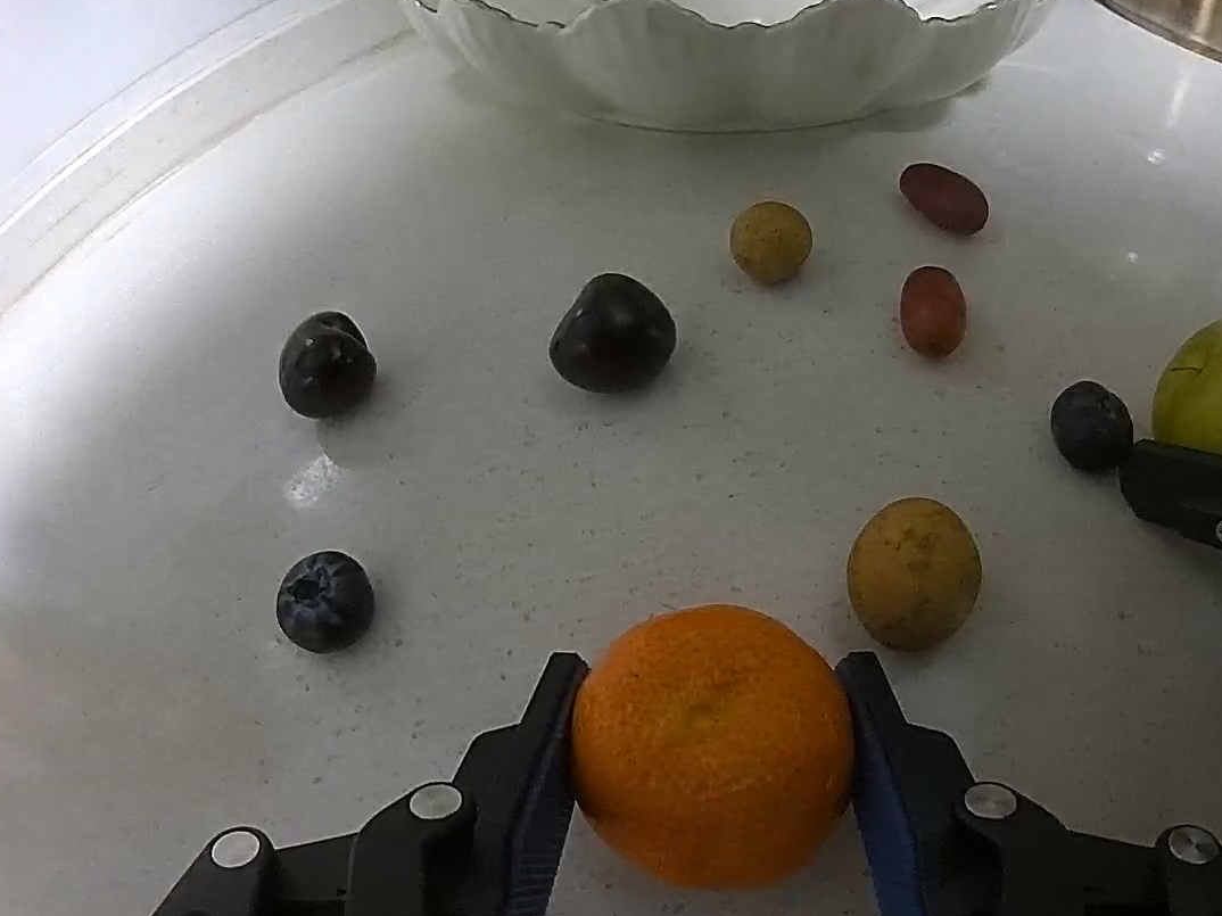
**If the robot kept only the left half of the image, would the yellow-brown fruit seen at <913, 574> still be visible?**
no

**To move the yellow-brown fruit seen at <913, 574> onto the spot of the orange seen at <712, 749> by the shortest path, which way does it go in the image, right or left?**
left

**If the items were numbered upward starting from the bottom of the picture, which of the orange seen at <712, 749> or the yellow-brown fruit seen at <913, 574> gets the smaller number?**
the orange

